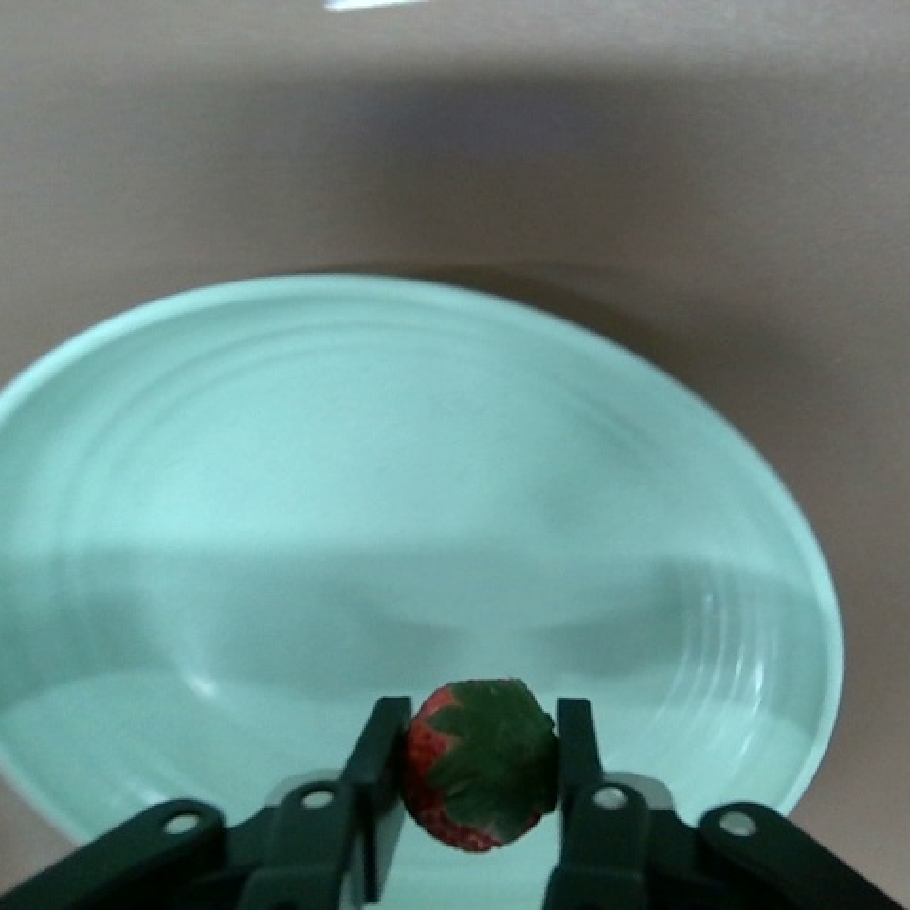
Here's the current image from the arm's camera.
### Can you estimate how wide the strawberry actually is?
0.028m

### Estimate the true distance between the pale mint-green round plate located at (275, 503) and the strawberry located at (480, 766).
My estimate is 0.073m.

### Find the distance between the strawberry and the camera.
0.133m.

